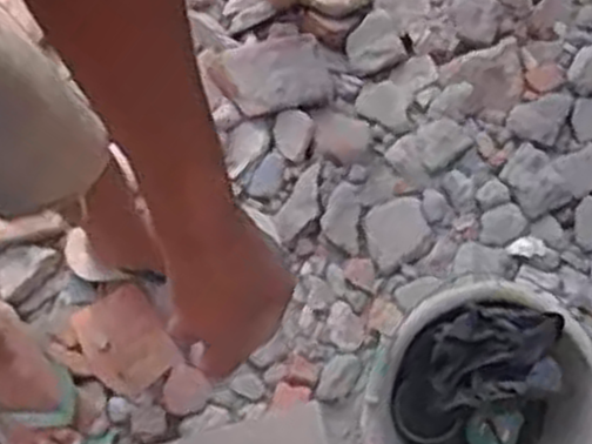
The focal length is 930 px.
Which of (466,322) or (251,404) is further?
(251,404)

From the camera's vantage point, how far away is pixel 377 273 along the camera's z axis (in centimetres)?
124.7

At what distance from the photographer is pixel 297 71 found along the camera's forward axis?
131.7 cm

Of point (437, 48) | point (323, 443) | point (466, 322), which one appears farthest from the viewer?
point (437, 48)

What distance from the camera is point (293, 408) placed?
1.199 m

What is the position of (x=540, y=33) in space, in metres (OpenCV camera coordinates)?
(0.360, -0.277, 1.319)

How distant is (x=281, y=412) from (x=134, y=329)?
0.223 meters

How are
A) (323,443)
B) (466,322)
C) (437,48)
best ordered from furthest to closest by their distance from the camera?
(437,48) > (323,443) > (466,322)

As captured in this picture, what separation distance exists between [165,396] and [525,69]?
662 mm

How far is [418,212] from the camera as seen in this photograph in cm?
126.4

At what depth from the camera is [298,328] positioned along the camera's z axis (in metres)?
1.245

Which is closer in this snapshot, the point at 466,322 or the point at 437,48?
the point at 466,322

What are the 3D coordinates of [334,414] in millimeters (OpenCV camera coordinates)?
(51, 240, 1196)

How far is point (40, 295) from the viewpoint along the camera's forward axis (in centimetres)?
127.9

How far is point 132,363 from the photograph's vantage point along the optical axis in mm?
1242

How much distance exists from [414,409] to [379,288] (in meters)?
0.186

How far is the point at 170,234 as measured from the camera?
19.11 inches

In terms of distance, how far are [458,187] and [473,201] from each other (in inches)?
1.14

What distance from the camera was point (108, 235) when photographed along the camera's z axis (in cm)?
113.8

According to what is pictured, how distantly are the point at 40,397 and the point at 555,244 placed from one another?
2.189ft

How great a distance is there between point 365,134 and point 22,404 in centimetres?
54.6

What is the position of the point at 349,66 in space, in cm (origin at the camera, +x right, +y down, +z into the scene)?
(7.7, -22.4, 132.5)
